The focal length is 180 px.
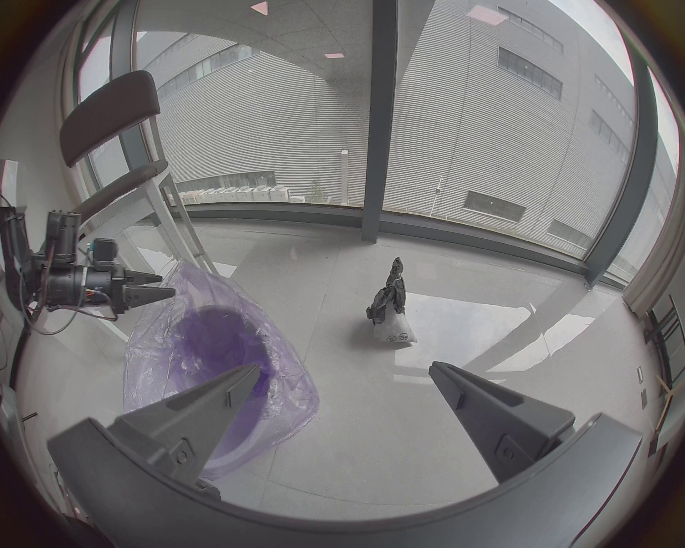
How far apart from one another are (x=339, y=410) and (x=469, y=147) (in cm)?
92.1

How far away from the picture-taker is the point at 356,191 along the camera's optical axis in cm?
76.8

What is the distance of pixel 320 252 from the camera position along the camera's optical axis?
0.704 m

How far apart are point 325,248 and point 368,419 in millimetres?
580

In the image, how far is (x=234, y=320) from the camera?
0.799 feet

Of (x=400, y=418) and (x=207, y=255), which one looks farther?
(x=207, y=255)

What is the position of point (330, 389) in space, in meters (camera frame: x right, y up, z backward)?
(-0.022, -0.264, -0.389)

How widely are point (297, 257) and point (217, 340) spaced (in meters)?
0.474

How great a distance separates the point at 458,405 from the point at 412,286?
0.548 meters

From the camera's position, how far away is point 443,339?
456 mm

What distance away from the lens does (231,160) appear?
29.60 inches

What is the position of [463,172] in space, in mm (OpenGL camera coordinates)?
(482, 400, -583)

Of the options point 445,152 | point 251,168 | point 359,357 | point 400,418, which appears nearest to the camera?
point 400,418

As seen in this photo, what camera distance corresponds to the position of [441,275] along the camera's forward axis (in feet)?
2.007

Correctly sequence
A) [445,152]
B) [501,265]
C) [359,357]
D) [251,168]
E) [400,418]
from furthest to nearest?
[251,168], [501,265], [445,152], [359,357], [400,418]

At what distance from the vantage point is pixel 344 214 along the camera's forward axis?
2.579 ft

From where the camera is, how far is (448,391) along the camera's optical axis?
74 mm

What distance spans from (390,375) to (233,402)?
1.387 ft

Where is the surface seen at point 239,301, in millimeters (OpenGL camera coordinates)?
(-150, -40, -256)

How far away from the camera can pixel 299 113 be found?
0.573 m

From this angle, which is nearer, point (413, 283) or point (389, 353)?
point (389, 353)

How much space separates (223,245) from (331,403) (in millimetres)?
776

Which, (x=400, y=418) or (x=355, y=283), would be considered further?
(x=355, y=283)
